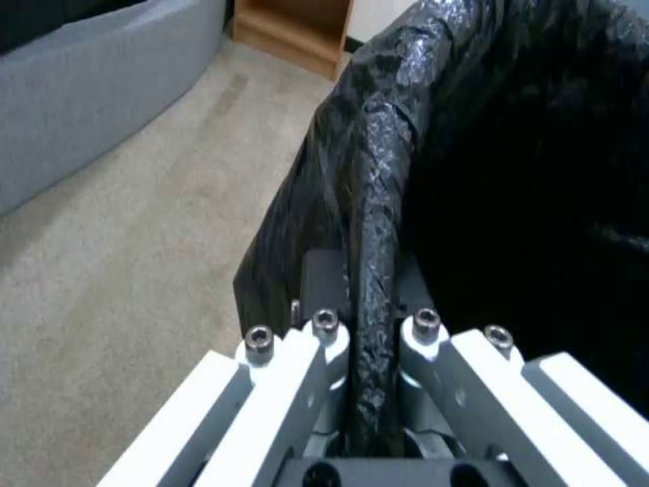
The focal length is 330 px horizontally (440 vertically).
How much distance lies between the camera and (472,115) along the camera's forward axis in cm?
16.5

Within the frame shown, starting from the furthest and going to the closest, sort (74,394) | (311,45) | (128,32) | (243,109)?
1. (311,45)
2. (243,109)
3. (128,32)
4. (74,394)

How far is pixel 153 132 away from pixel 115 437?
528 millimetres

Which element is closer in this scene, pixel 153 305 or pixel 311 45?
pixel 153 305

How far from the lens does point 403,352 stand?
0.09 meters

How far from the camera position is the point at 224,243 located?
24.76 inches

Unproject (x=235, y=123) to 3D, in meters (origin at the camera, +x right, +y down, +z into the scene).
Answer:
(-0.236, -0.237, 0.879)

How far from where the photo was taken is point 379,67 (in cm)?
11.7

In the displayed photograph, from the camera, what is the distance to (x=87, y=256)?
0.52 metres

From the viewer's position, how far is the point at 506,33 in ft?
0.49

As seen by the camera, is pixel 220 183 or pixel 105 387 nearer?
pixel 105 387

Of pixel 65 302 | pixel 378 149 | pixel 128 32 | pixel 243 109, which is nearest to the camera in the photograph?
pixel 378 149

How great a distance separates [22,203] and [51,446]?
1.077ft

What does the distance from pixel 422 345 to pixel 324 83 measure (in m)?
1.21

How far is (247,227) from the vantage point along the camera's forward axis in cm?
67.0

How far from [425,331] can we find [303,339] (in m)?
0.03

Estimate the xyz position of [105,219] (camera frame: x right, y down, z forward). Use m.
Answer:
(-0.384, -0.030, 0.574)

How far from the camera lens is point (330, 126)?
0.425ft

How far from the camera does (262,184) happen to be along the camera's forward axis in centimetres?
76.4

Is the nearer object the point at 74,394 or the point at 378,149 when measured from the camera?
the point at 378,149

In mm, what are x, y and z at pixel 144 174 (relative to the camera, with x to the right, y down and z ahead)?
(-365, -103, 667)

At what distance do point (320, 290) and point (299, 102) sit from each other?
1028 millimetres

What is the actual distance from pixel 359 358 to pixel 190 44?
925mm
